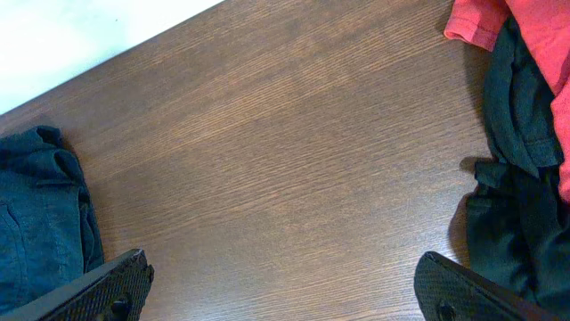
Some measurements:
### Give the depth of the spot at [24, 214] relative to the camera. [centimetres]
37.6 cm from the camera.

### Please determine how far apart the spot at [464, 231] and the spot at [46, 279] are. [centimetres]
approx 52.4 cm

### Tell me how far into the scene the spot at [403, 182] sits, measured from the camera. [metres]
It's about 0.309 m away.

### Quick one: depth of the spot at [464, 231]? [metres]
Depth: 0.297 m.

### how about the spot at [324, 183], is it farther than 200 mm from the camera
Yes

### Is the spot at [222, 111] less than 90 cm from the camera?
Yes

